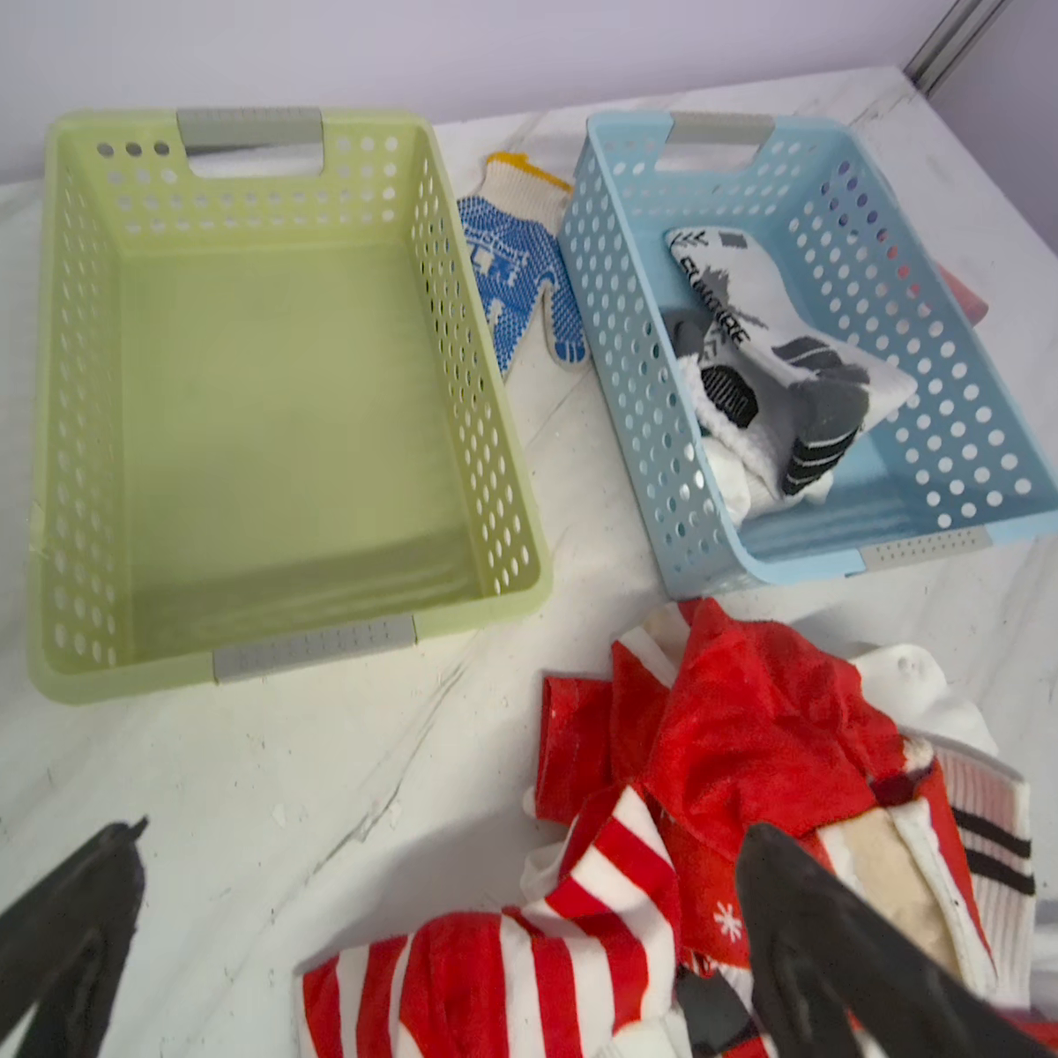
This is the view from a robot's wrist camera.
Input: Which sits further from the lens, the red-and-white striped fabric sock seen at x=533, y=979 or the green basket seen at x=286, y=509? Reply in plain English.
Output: Comparing how far the green basket seen at x=286, y=509 and the red-and-white striped fabric sock seen at x=533, y=979 are from the camera, the farther is the green basket.
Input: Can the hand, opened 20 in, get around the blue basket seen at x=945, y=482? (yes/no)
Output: Yes.
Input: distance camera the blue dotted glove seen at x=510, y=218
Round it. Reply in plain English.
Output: The camera is separated from the blue dotted glove seen at x=510, y=218 by 17 in.
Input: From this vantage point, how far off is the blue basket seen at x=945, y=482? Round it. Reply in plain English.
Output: The z-distance from the camera to the blue basket seen at x=945, y=482 is 15 in.
